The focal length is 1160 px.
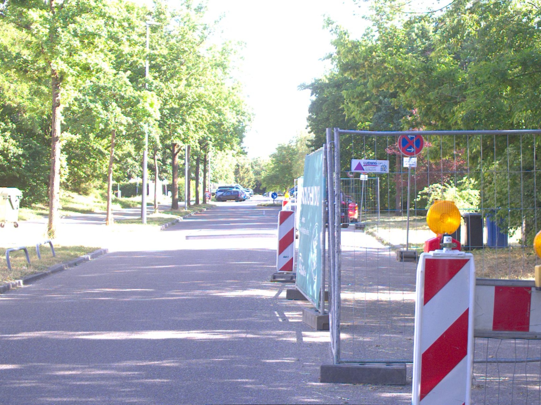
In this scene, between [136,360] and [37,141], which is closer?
[136,360]

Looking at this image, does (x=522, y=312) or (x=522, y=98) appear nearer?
(x=522, y=312)

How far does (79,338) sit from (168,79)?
33.8m

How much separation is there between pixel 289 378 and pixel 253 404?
1.22m

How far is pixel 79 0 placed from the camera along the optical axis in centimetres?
3111

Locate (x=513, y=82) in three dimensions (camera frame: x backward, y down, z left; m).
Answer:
(-15.05, -1.56, -3.17)

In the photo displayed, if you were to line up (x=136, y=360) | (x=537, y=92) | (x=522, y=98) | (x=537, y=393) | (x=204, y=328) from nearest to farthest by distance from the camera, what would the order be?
1. (x=537, y=393)
2. (x=136, y=360)
3. (x=204, y=328)
4. (x=522, y=98)
5. (x=537, y=92)

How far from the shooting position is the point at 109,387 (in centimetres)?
909

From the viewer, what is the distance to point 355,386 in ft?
29.5

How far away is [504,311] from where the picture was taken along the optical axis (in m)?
6.11

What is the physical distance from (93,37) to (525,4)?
1539 cm

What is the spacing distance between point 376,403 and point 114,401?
75.3 inches

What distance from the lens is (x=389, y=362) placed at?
10336 mm

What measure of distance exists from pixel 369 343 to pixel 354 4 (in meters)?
13.4

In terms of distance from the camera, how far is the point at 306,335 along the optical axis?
12.2 m

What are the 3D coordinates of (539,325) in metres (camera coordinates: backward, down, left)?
(-6.13, 0.65, -1.43)

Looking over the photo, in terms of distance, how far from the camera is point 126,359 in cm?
1059

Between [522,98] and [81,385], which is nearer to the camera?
[81,385]

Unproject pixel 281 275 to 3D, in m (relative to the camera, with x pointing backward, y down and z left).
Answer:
(-20.70, 1.29, -0.20)

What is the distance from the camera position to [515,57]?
1707 centimetres

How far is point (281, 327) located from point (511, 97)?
7165 mm

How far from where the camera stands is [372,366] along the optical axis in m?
9.13

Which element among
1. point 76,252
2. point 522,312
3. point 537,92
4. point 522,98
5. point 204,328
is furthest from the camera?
point 76,252
